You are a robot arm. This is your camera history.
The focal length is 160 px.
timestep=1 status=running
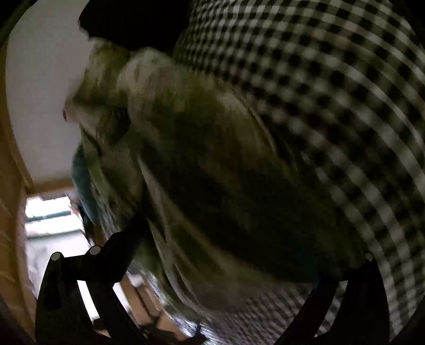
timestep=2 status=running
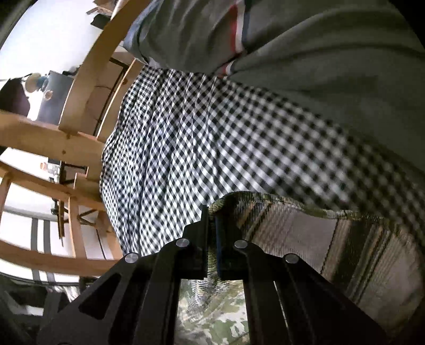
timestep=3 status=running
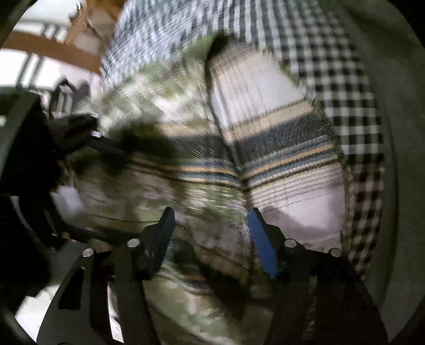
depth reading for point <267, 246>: 8.3 centimetres
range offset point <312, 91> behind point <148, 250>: 3.7 centimetres
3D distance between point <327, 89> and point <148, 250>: 17.9 centimetres
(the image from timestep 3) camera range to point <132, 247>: 7.3 centimetres
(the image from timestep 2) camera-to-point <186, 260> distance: 7.3 centimetres
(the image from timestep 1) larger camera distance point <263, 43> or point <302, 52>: Point <263, 43>
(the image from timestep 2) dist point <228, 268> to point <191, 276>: 1.9 centimetres
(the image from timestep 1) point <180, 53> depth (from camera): 19.5 centimetres
